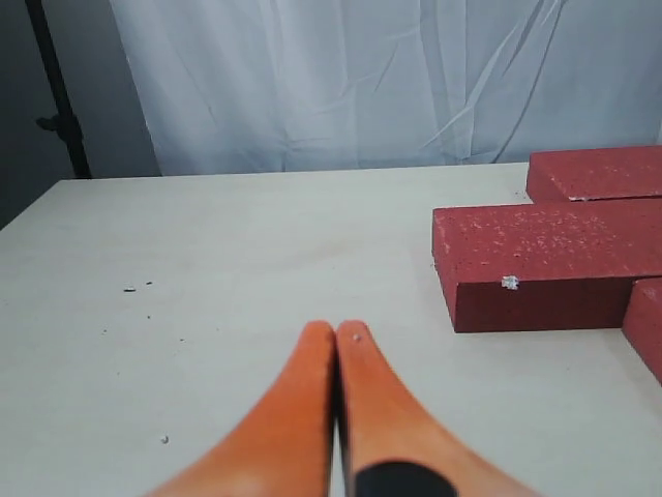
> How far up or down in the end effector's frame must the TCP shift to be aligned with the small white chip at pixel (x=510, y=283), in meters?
Down by 0.104 m
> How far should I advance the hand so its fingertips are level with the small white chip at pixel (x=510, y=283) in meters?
0.243 m
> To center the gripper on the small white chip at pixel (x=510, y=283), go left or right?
Right
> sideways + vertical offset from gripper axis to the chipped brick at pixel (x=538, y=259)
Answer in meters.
Right by 0.162 m, down by 0.094 m
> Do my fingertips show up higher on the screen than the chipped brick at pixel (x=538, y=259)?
No
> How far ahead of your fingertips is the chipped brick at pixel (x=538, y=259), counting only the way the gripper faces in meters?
0.266 m
